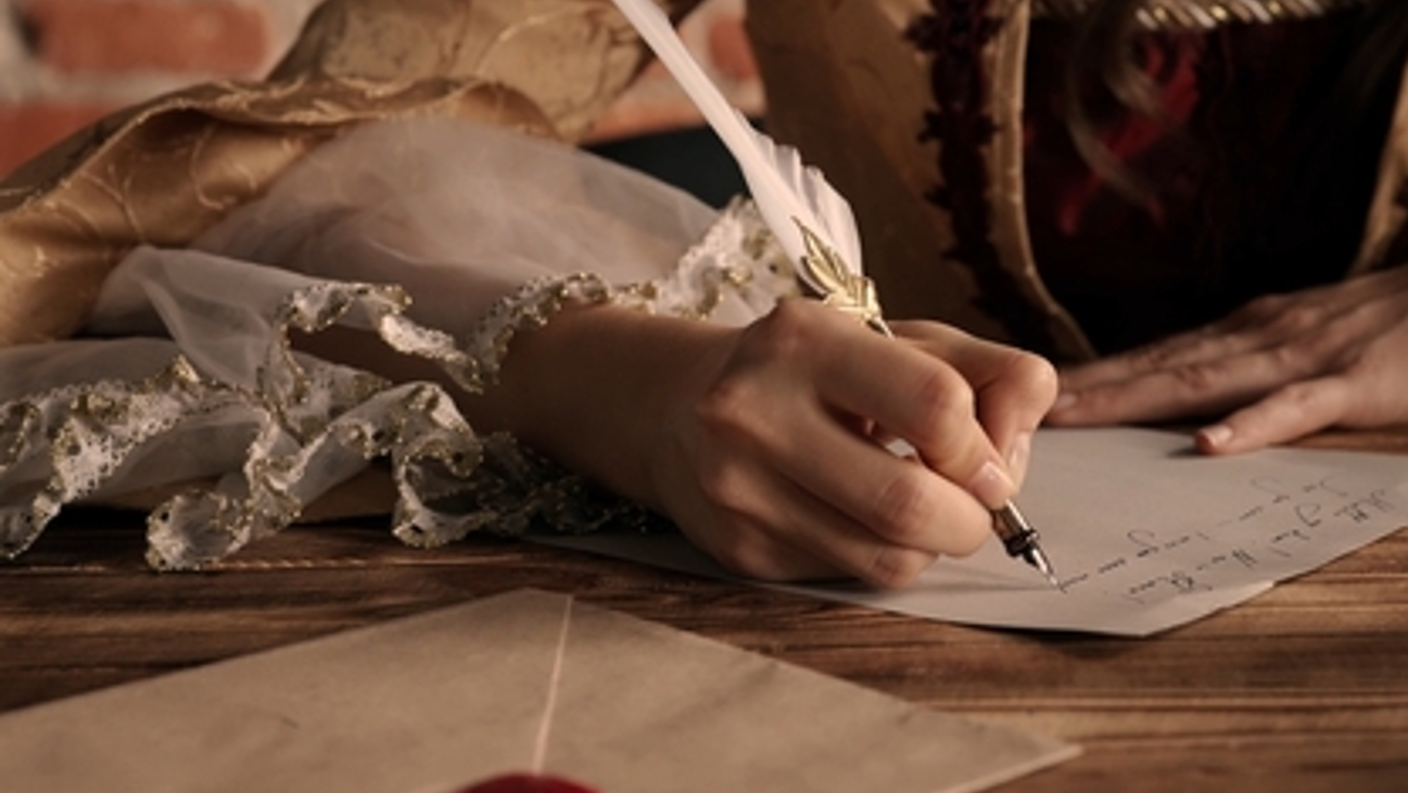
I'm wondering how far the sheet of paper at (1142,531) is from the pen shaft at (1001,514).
The distance is about 6.9 cm.
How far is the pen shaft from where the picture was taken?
I'd estimate 75.2 cm.
